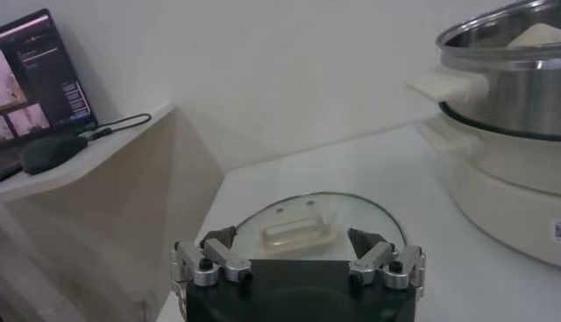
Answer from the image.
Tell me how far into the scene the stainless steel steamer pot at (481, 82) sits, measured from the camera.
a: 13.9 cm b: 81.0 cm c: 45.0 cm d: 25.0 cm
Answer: d
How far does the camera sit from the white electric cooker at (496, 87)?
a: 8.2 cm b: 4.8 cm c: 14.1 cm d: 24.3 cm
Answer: d
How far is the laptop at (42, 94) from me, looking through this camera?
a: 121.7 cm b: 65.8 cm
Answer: b
